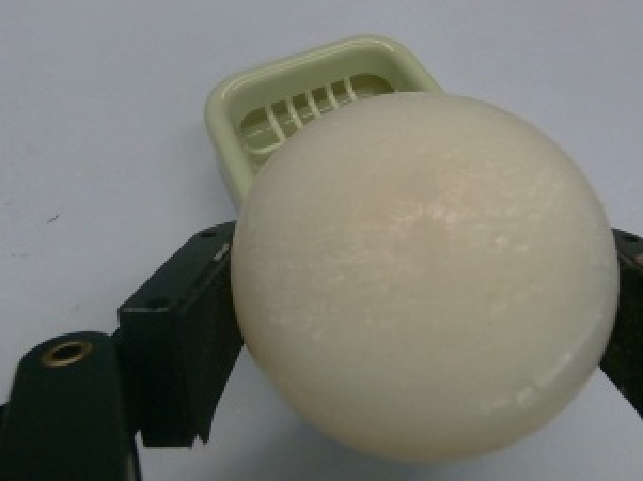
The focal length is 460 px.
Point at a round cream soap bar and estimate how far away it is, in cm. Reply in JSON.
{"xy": [424, 261], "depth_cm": 6.9}
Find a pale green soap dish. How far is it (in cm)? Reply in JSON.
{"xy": [263, 103], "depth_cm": 18.0}
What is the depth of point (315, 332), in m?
0.067
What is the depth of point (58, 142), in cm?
19.4
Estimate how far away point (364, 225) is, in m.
0.071
